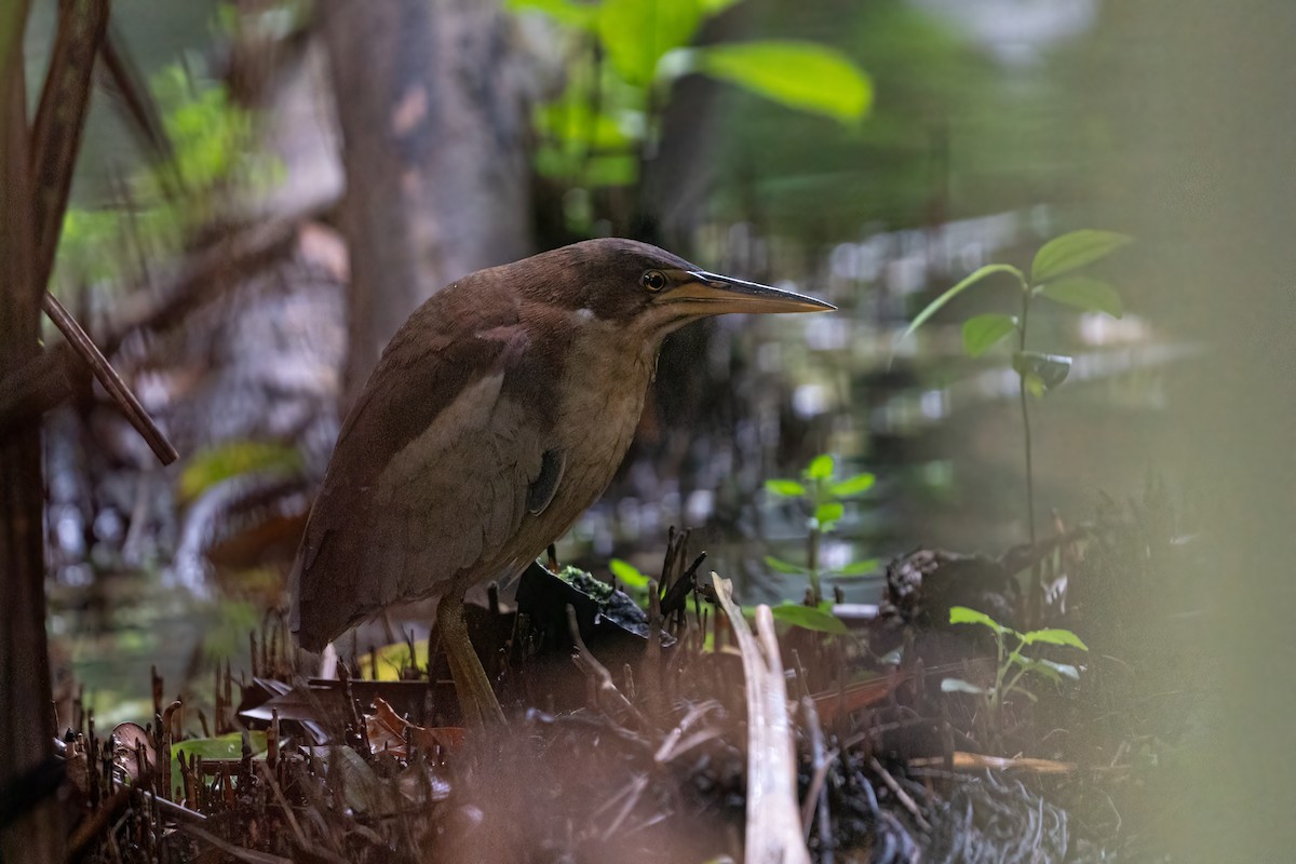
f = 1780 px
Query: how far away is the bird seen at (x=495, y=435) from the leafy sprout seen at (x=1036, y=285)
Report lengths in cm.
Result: 20.0
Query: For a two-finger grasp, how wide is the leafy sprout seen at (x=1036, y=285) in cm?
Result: 5.6
